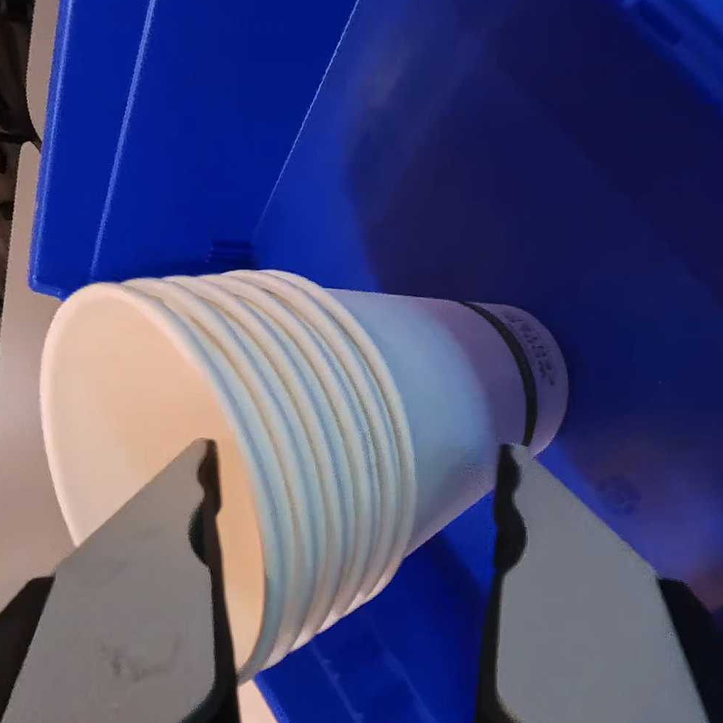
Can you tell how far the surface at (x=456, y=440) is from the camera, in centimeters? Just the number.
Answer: 14.5
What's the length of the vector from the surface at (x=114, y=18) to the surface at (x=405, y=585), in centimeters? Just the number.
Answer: 23.1
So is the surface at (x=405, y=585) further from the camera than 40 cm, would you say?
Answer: No.
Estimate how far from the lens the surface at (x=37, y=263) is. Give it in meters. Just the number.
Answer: 0.268
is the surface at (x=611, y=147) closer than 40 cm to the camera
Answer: Yes.
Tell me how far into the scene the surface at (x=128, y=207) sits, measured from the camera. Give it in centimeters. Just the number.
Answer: 27.2
